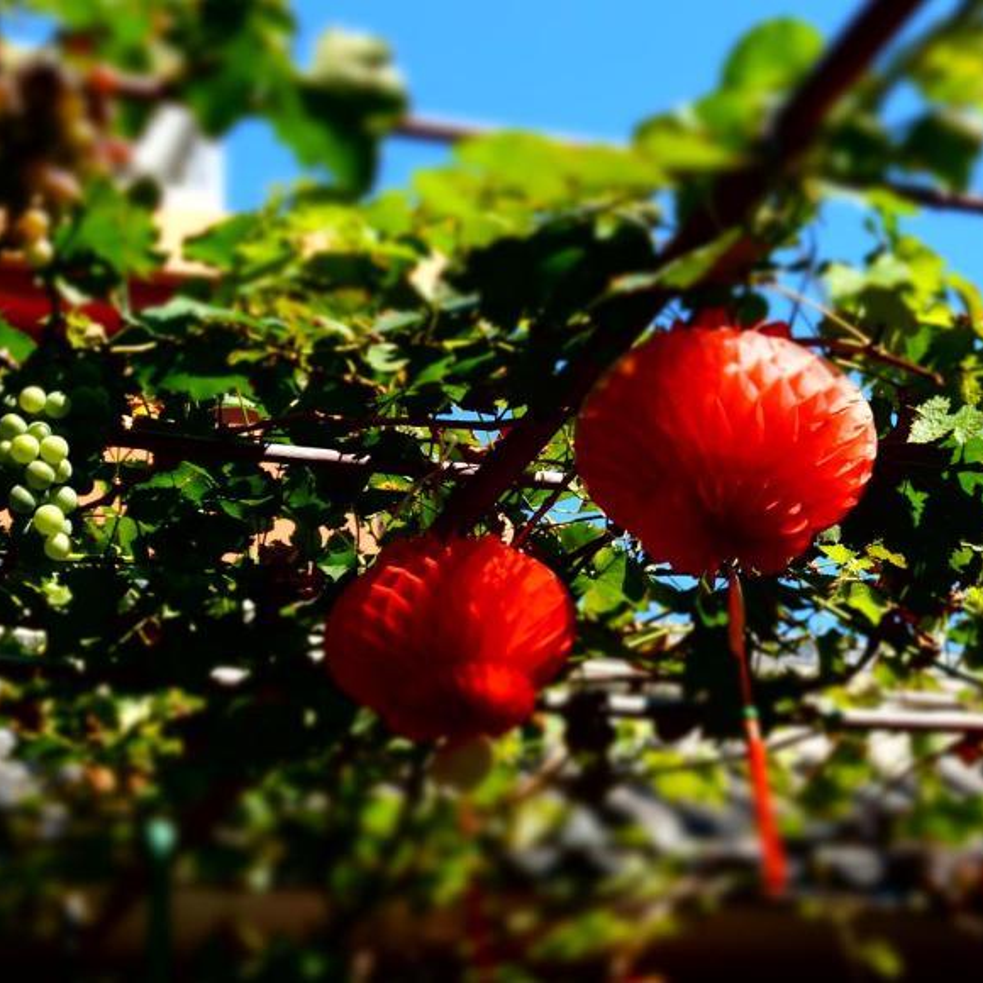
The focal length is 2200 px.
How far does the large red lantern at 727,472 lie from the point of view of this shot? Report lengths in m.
I'd say 1.84 metres.

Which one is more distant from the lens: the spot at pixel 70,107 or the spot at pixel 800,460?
Farther: the spot at pixel 800,460

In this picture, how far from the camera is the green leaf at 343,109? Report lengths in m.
About 1.49 metres.

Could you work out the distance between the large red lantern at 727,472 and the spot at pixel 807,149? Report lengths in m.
It's about 0.42 metres.

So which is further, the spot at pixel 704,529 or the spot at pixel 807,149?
The spot at pixel 704,529 is the more distant one.

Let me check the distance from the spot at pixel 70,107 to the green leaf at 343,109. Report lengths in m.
About 0.19 metres apart.

